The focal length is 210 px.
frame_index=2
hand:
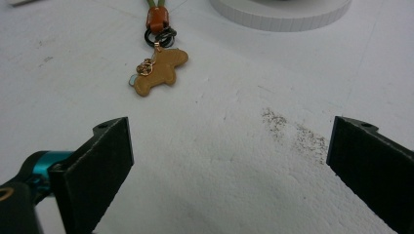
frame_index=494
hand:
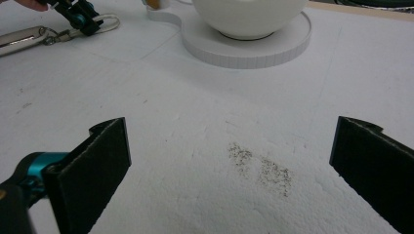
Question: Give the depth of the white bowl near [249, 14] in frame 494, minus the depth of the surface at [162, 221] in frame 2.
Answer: 8.0 cm

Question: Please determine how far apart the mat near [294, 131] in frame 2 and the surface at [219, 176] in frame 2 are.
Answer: ~6.3 cm

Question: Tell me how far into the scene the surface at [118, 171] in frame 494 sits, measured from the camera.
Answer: ~8.4 cm

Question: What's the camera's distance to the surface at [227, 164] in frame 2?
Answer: ~14.0 cm

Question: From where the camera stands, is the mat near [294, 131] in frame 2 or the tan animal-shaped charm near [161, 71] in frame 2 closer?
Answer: the mat

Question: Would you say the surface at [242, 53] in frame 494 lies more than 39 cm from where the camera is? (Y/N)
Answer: N

